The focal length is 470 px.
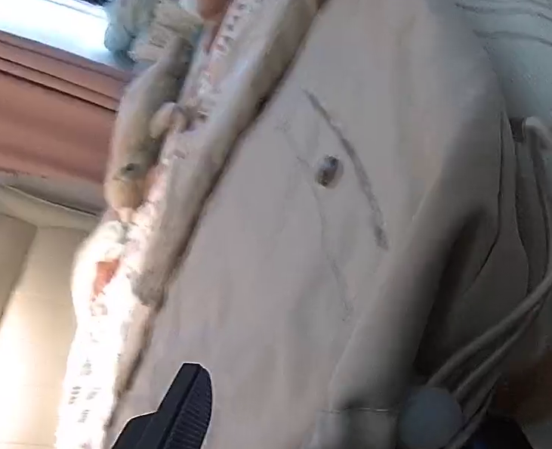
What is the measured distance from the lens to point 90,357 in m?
1.16

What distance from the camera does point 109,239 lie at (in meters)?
1.60

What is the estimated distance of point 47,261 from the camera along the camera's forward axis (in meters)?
1.78

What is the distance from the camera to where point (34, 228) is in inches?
75.74

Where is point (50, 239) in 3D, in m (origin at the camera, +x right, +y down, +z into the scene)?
(-0.968, 0.048, 1.884)

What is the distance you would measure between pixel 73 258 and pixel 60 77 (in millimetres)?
724

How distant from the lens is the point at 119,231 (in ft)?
5.29

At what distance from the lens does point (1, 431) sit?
114.9 centimetres

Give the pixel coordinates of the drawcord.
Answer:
(548,283)

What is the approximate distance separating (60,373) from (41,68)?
1.12m

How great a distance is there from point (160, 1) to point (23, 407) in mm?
1542

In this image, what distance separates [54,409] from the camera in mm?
1276

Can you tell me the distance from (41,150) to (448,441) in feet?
6.86

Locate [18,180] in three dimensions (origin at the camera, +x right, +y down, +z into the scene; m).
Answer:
(-1.182, -0.218, 1.948)

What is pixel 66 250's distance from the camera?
6.079 feet
